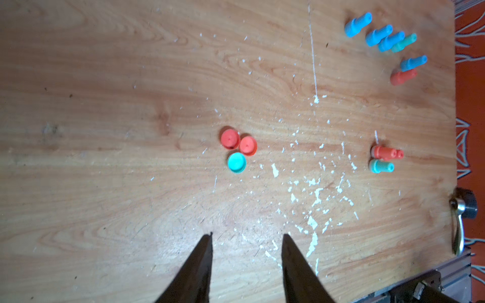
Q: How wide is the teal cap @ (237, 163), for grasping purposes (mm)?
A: 26
